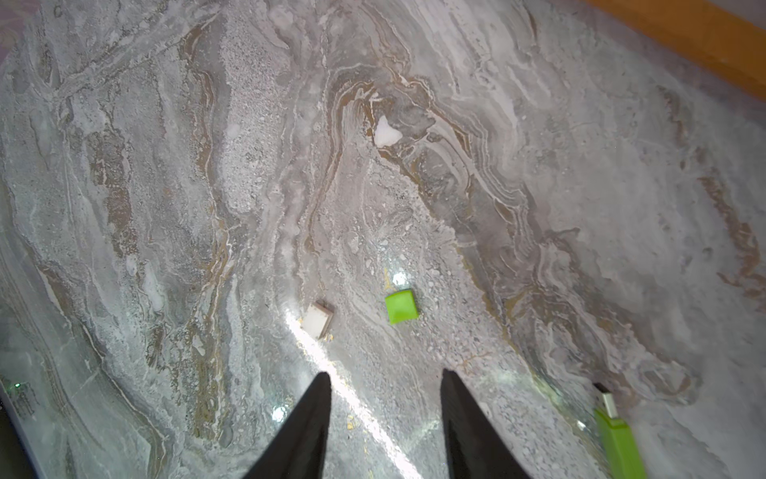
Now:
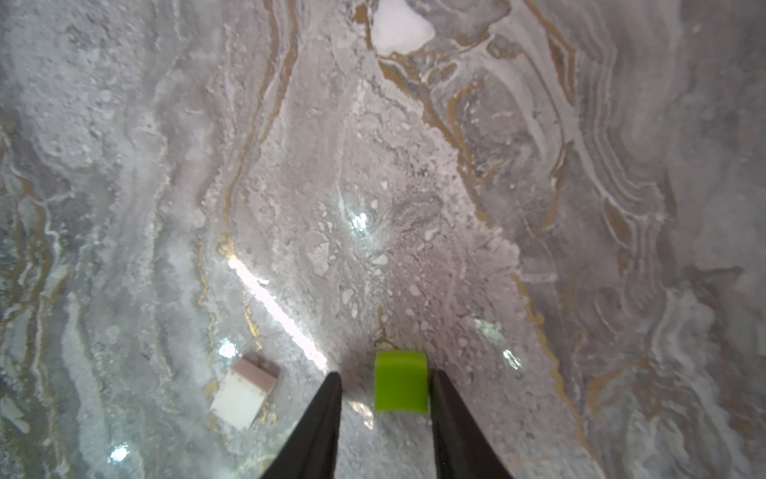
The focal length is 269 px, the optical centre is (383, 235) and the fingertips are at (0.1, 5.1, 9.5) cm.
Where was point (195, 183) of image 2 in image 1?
[295, 214]
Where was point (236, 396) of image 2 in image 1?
[312, 318]
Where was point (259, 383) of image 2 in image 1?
[324, 312]
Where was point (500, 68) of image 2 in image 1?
[434, 146]
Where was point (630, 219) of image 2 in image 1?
[510, 208]
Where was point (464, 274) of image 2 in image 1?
[427, 246]
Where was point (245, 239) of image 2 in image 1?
[318, 238]
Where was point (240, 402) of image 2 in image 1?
[314, 321]
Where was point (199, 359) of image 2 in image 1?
[294, 305]
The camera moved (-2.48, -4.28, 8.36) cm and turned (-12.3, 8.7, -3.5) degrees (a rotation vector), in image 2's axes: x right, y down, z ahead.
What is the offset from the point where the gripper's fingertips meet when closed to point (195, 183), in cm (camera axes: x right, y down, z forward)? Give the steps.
In image 1: (295, 214)
Lens distortion: small
Without the rotation = (295, 214) rotated by (12.3, -8.7, 3.5) degrees = (245, 143)
Disparity in x = 245 - 195 = 50 px
Pixels from centre = 245 - 383 = -138 px
Depth = (focal length * move right - pixels from centre * move ahead) / disparity = (269 * (-2.48) - (-138) * 8.36) / 50 = (-667.12 - (-1153.68)) / 50 = 486.56 / 50 = 9.7 cm
Right of the camera ≈ -6.8 cm
Down from the camera ≈ -1.7 cm
From the fingertips = (right, down, depth) - fingertips = (-6.8, -1.7, 9.7) - (0.1, 5.1, 9.5) = (-6.9, -6.8, 0.2) cm
If I closed now, would that point be between the fingertips? no
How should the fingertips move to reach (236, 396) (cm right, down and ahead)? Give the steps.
In image 1: (312, 318)
Lens distortion: small
Without the rotation = (312, 318) rotated by (12.3, -8.7, 3.5) degrees = (267, 255)
Disparity in y = 255 - 396 = -141 px
Pixels from centre = 255 - 235 = 20 px
Depth = (focal length * move down - pixels from centre * move ahead) / disparity = (269 * (-4.28) - 20 * 8.36) / (-141) = (-1151.32 - 167.2) / (-141) = -1318.52 / (-141) = 9.4 cm
Right of the camera ≈ -5.1 cm
Down from the camera ≈ 5.3 cm
From the fingertips = (right, down, depth) - fingertips = (-5.1, 5.3, 9.4) - (0.1, 5.1, 9.5) = (-5.2, 0.2, -0.1) cm
If I closed now, would that point be between the fingertips? no
